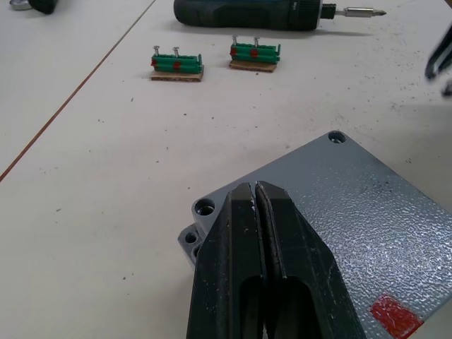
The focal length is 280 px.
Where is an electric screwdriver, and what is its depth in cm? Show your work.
Position in the image: (273, 14)
Endpoints: (175, 15), (383, 15)
Size in pixels = 383 − 175 = 208 px
Actual size ≈ 22.7 cm
Depth = focal length × actual size / size in pixels = 280 × 22.7 / 208 = 30.6 cm
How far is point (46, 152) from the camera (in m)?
0.20
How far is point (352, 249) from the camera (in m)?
0.09
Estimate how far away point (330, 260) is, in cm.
6.6
